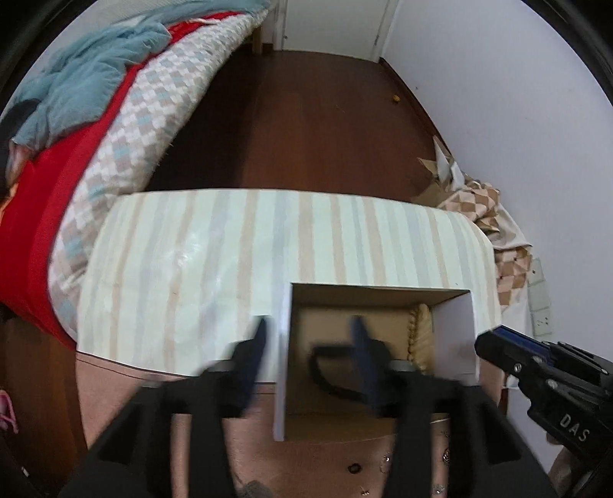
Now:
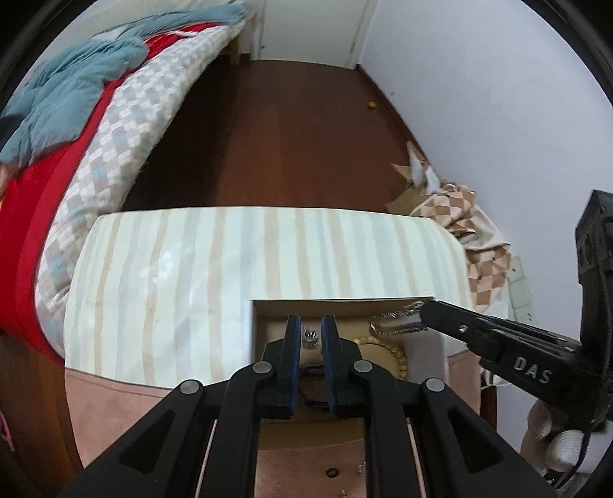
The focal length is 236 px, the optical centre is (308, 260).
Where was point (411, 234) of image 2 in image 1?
[443, 226]
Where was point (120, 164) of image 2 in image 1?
[143, 145]
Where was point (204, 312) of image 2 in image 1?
[232, 297]
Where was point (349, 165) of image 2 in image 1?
[374, 157]
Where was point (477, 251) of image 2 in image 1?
[500, 251]
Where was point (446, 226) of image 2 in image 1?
[473, 222]
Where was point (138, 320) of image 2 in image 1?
[160, 303]
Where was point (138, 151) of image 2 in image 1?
[163, 133]
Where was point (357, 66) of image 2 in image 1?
[381, 59]
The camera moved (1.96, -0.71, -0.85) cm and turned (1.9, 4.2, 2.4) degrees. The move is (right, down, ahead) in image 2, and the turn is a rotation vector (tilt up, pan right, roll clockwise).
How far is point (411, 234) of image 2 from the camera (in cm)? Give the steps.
Same point in image 1: (443, 226)
Lens distortion: too large to triangulate
Depth: about 31.6 cm
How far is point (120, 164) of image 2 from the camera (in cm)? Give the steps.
Same point in image 1: (143, 145)
Lens distortion: too large to triangulate
Depth: about 29.2 cm
